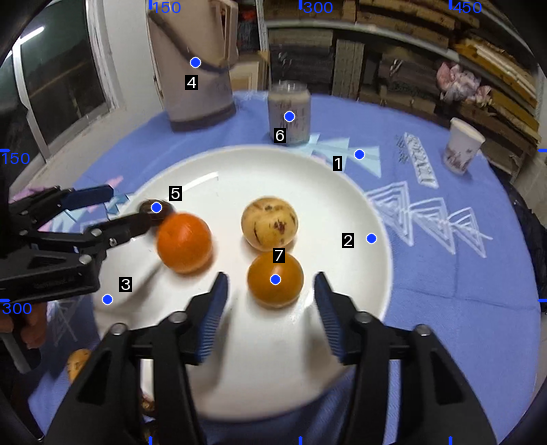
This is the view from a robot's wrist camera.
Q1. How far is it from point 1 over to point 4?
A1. Best guess: 31.7 cm.

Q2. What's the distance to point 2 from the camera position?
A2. 15.2 cm.

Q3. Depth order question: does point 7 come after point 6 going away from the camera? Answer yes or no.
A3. no

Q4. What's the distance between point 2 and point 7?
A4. Looks like 8.5 cm.

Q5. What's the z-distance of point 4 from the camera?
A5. About 26.5 cm from the camera.

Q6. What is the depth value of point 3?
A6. 13.1 cm, roughly.

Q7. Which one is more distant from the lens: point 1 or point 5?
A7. Point 1, I'd say.

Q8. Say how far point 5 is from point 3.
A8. They're about 9.7 cm apart.

